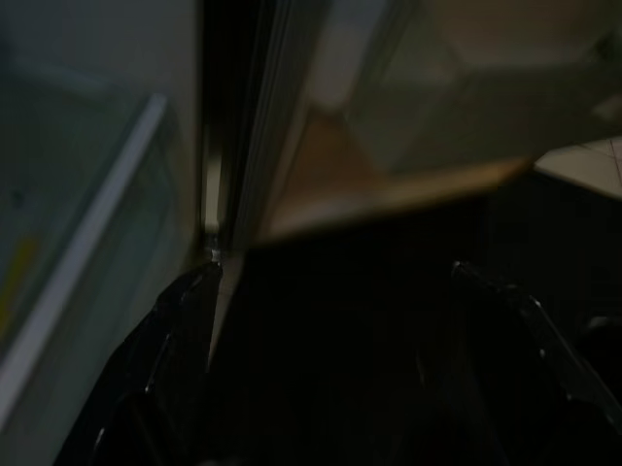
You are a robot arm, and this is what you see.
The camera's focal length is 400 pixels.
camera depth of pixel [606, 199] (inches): 33.6
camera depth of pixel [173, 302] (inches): 3.2
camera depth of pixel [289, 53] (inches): 10.2
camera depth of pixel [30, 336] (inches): 7.9
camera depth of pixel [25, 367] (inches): 7.6
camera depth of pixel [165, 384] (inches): 2.7
